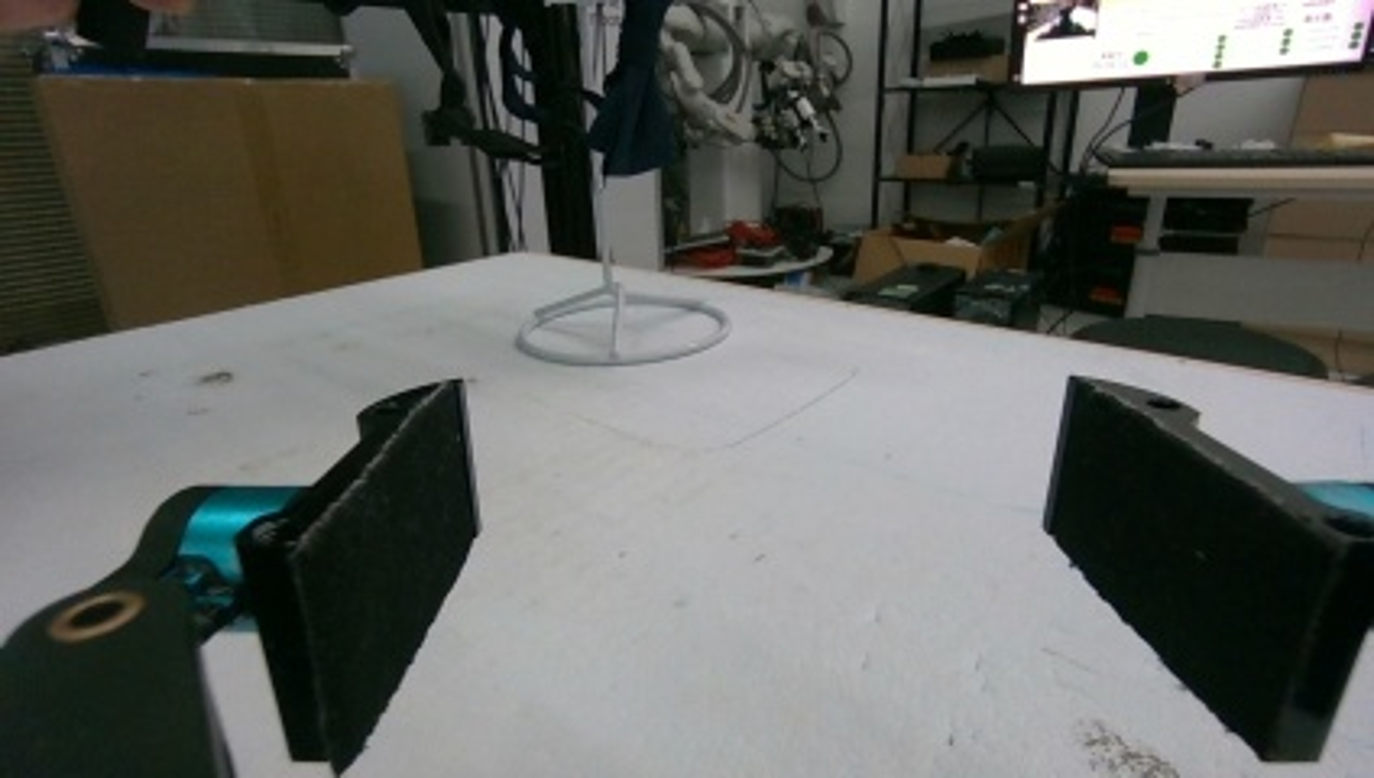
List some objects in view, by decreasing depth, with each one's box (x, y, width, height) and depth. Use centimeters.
- brown cardboard box: [894, 152, 62, 30], 297.5 cm
- brown cardboard box: [927, 55, 81, 29], 278.3 cm
- black storage case: [969, 146, 78, 36], 277.2 cm
- brown cardboard box: [852, 204, 204, 78], 264.9 cm
- black storage case: [846, 263, 120, 55], 171.1 cm
- black storage case: [953, 269, 90, 62], 169.9 cm
- brown cardboard box: [39, 78, 382, 249], 163.2 cm
- black chair: [1073, 314, 256, 65], 105.7 cm
- white wire stand: [515, 253, 217, 113], 45.7 cm
- dark blue cloth: [587, 0, 87, 175], 33.9 cm

